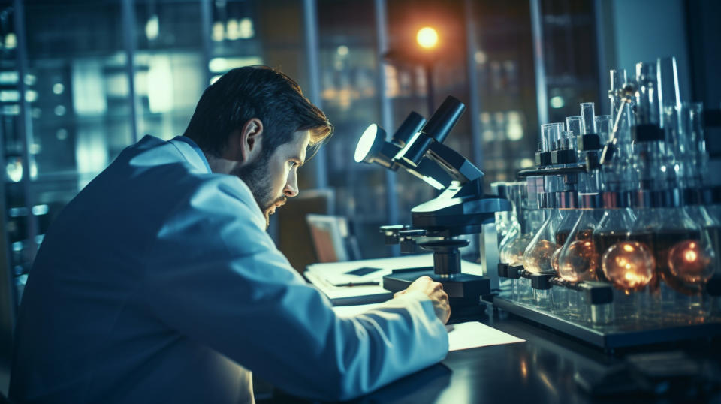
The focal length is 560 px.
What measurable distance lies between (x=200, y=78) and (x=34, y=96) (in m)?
1.44

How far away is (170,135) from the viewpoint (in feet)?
17.1

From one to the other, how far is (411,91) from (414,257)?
3559 mm

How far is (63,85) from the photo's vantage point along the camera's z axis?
5004 mm

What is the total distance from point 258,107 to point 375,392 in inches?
26.6

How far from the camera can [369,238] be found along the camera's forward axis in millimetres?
5430

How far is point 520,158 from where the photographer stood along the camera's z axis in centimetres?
554

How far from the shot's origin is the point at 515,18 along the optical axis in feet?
18.0

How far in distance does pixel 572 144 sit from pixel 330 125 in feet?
1.90

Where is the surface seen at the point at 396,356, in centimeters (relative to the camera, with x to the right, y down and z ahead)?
(5, 24, 85)

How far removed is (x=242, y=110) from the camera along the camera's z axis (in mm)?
1211

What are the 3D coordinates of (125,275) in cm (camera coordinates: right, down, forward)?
(-36, 11, 86)

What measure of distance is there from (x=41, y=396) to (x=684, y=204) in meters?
1.08

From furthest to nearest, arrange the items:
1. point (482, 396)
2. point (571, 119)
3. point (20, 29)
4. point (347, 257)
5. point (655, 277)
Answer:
point (20, 29), point (347, 257), point (571, 119), point (655, 277), point (482, 396)

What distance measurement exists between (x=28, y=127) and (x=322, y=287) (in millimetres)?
4364

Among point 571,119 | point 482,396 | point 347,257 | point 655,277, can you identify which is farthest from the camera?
point 347,257

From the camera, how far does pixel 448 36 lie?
539 cm

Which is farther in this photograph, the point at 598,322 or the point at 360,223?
the point at 360,223

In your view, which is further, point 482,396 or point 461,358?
point 461,358

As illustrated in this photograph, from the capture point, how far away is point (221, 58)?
17.0 ft

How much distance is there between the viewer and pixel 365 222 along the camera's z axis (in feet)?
17.8

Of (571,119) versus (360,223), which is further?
(360,223)

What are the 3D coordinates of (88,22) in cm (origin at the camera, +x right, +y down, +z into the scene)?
(-246, -162, 504)
